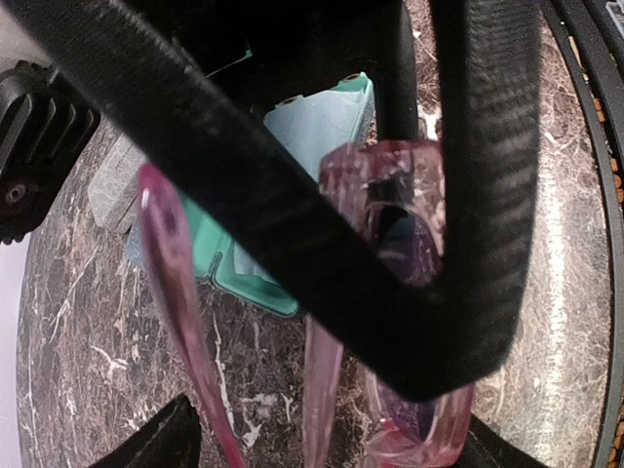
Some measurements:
Find which of the surface at [27, 258] and the surface at [556, 133] lies farther from the camera. The surface at [27, 258].
Could you estimate how far the surface at [397, 49] is from the camera in meters? 0.077 m.
How much more distant than the surface at [27, 160] is the surface at [319, 100] in meters? 0.149 m.
Estimate the extra distance from the camera to the surface at [33, 402] compared with the surface at [469, 286]. (Unit: meters) 0.305 m.
How much distance lies between the surface at [556, 133] and the surface at [27, 160], point to point in meters? 0.236 m.
